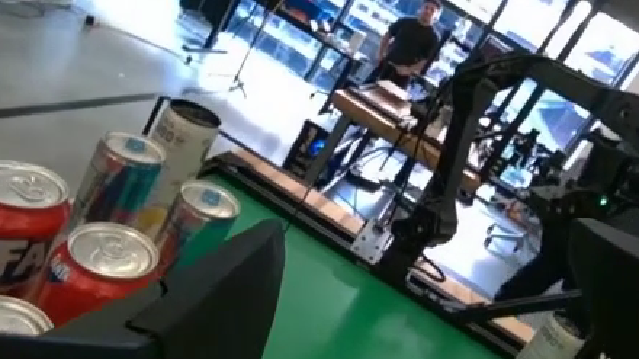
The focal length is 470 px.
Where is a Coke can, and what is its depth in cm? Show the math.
Location: (204, 211)
Edges: (179, 259), (216, 187)
Size in the image = √((216 - 179)² + (259 - 187)²) = 81 px
True size ≈ 6.8 cm
Depth = focal length × true size / size in the image = 470 × 6.8 / 81 = 39.5 cm
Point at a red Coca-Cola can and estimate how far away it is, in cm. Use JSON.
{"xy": [105, 263], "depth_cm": 29.1}
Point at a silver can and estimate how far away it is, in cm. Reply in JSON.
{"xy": [185, 131], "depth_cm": 46.5}
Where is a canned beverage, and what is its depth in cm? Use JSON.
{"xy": [7, 210], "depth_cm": 28.9}
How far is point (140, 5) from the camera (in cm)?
465.4
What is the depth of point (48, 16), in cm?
349.2
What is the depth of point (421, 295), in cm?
83.3
